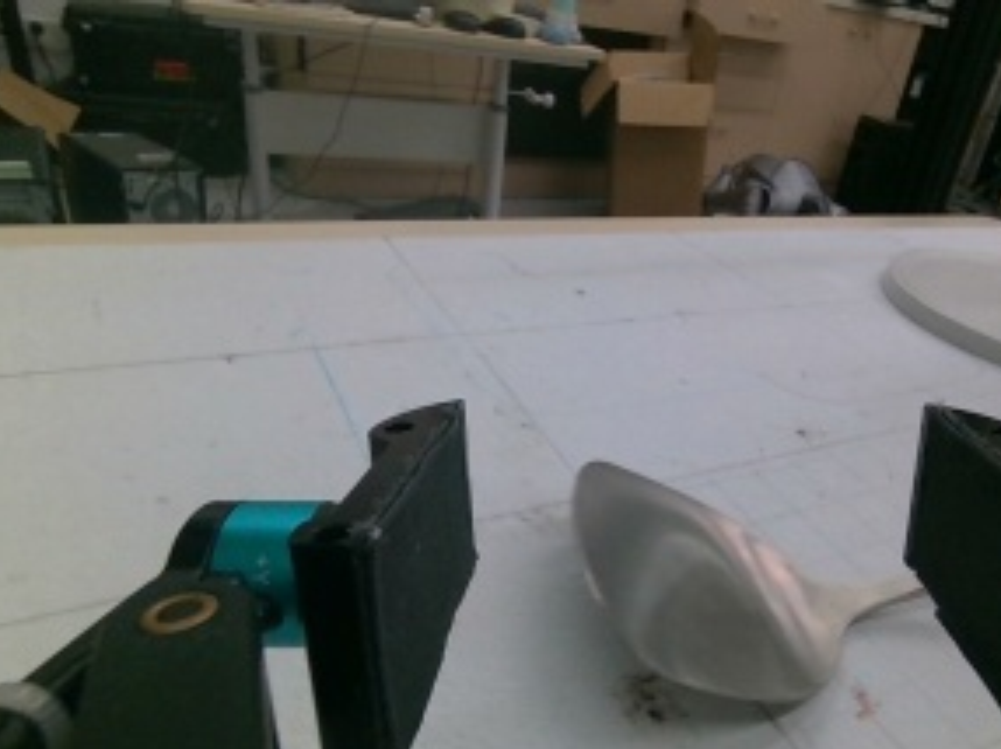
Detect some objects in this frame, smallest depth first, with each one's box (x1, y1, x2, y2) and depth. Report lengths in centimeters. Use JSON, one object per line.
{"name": "metal ladle", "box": [574, 462, 924, 704], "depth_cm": 18.6}
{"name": "black computer tower", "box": [60, 133, 206, 224], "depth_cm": 142.4}
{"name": "white desk", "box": [182, 0, 602, 217], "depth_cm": 180.0}
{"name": "cardboard box", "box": [581, 32, 714, 217], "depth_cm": 222.4}
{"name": "gray backpack", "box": [704, 154, 847, 217], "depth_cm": 267.7}

